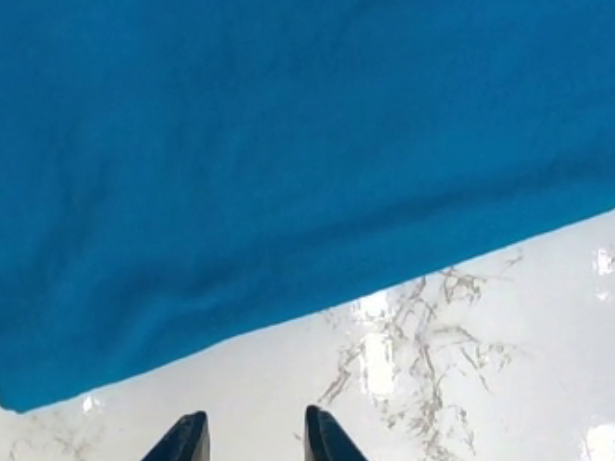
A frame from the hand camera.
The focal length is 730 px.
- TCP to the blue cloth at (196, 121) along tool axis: 10.7 centimeters
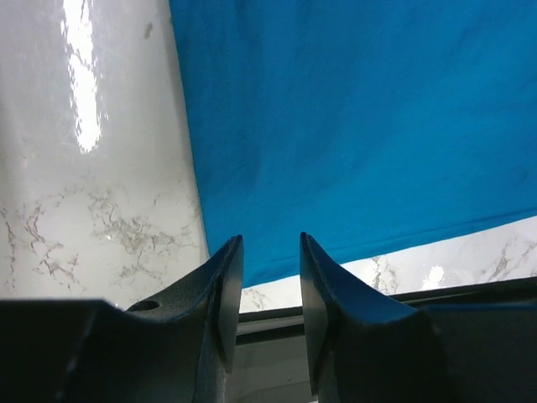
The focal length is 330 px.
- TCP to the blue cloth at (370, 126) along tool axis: 7.1 centimeters
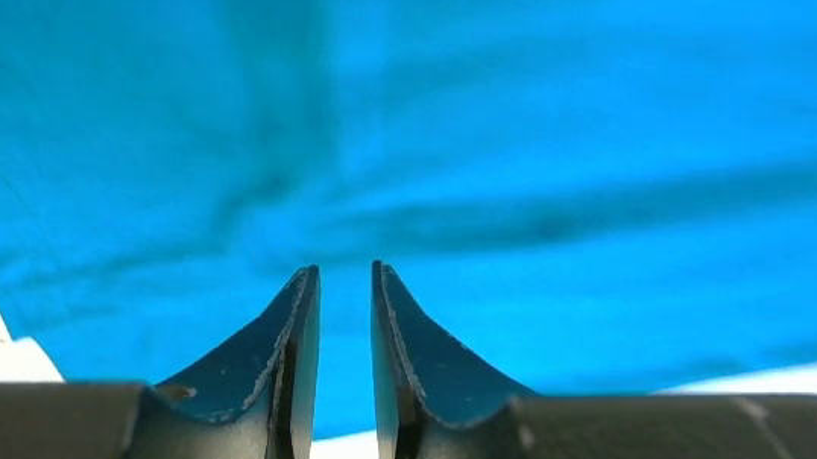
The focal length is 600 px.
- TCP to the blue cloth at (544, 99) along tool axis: 3.9 centimeters
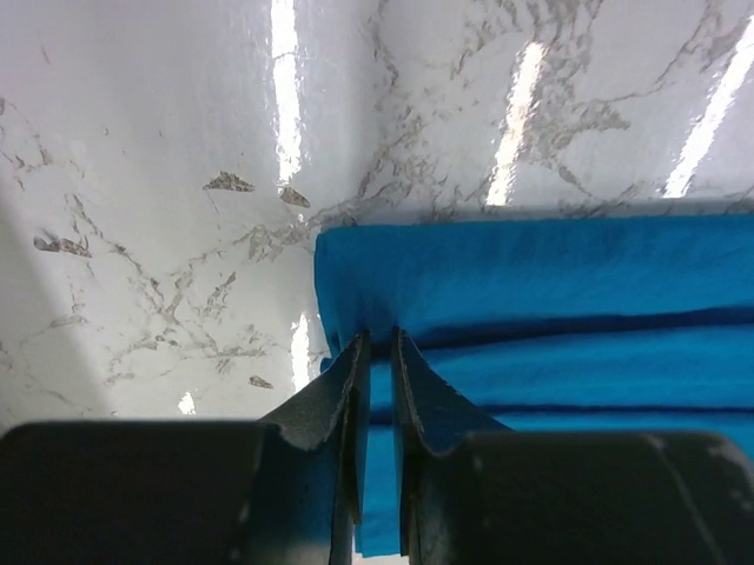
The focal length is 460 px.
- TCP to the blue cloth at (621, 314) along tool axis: 1.0 centimeters
